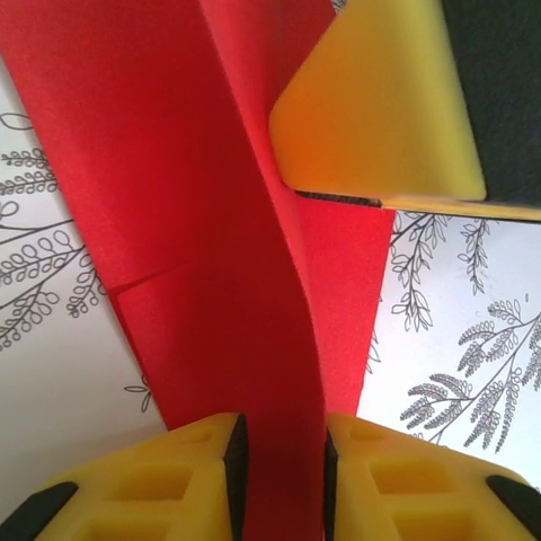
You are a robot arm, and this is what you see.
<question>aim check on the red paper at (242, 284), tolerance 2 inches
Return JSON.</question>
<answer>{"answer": true}</answer>
